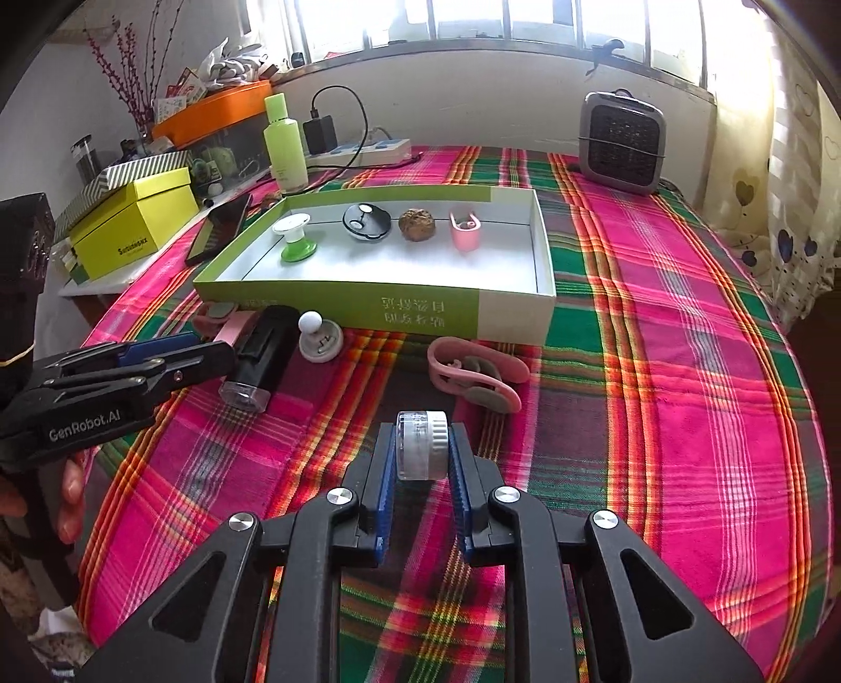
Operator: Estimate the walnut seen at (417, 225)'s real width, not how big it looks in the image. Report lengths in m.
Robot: 0.029
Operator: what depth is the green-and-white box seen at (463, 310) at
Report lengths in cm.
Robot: 16.1
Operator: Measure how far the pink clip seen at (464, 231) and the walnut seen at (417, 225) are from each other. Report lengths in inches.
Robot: 1.5
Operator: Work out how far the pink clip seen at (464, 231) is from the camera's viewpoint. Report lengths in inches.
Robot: 8.8
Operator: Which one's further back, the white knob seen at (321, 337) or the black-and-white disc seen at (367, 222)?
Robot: black-and-white disc
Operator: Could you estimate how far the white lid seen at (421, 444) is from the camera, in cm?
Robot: 11.0
